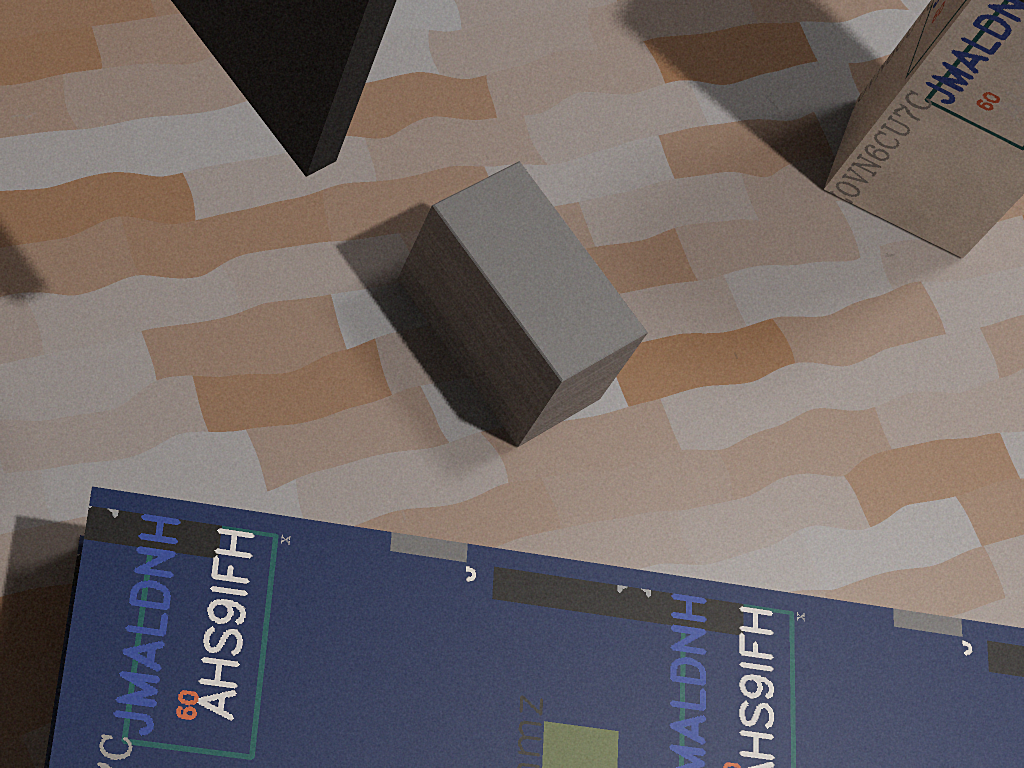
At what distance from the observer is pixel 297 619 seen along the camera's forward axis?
48.1 cm

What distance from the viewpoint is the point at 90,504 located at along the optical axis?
47.9 centimetres

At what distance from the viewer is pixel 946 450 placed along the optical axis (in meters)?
0.587

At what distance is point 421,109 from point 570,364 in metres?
0.109

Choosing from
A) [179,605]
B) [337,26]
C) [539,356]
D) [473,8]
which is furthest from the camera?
[473,8]

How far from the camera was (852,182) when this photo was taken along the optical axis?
607 millimetres

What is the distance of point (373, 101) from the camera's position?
1.923ft

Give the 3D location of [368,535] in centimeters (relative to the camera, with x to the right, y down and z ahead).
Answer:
(-3.4, 3.6, 49.4)

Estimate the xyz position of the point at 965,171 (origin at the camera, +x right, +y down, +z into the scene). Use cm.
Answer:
(12.7, -5.9, 58.6)

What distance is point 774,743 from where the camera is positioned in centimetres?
49.9

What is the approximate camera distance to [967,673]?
0.522 meters

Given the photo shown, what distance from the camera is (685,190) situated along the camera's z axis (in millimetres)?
602

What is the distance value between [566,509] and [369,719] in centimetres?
9.6

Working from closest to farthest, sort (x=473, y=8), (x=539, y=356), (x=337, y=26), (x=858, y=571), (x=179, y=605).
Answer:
(x=337, y=26), (x=179, y=605), (x=539, y=356), (x=858, y=571), (x=473, y=8)

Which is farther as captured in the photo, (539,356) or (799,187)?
(799,187)

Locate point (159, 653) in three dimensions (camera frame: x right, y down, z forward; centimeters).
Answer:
(-7.9, 6.0, 46.8)

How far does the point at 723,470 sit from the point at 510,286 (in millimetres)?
85

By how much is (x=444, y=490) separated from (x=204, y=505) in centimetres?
7.6

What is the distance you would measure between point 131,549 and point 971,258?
0.900 ft

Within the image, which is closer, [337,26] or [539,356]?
[337,26]

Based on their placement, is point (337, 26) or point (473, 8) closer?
point (337, 26)

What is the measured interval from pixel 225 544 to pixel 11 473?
64 mm

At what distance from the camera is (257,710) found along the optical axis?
0.469 m
